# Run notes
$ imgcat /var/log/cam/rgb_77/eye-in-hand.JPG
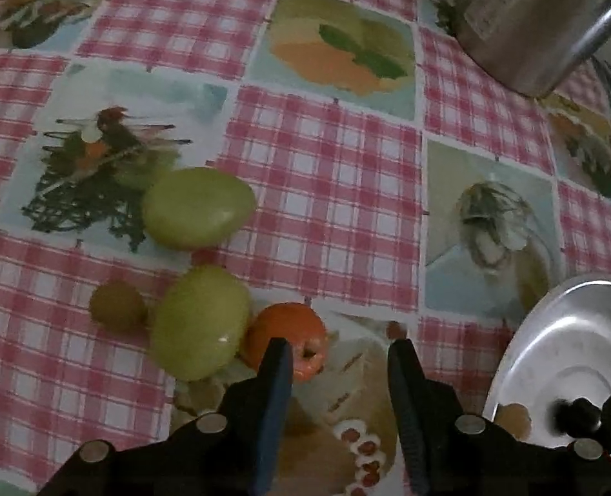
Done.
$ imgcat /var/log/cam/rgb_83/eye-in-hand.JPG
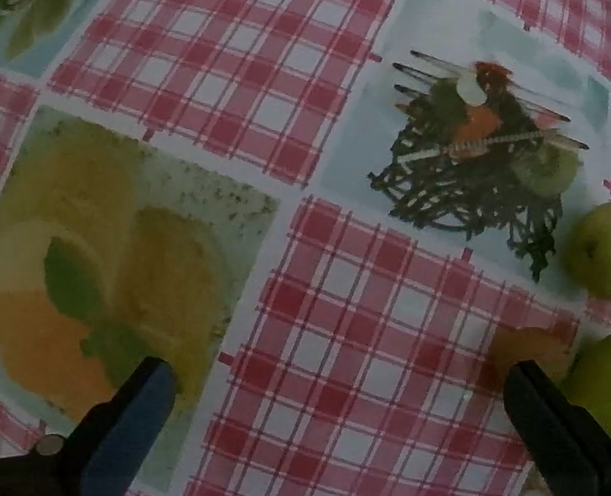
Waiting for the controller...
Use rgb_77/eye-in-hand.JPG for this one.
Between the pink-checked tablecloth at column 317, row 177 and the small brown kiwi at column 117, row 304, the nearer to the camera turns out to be the small brown kiwi.
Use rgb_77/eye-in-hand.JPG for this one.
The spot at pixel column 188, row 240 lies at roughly 17.2 cm from the camera.
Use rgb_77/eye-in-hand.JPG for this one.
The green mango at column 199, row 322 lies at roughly 15.2 cm from the camera.
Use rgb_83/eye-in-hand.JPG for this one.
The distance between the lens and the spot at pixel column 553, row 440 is 7.2 cm.
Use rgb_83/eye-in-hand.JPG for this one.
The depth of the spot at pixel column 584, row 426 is 6.7 cm.
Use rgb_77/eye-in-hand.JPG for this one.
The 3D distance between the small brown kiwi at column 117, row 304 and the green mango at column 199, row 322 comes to 4.1 cm.
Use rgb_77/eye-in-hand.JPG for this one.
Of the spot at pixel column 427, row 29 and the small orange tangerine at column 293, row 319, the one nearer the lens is the small orange tangerine at column 293, row 319.
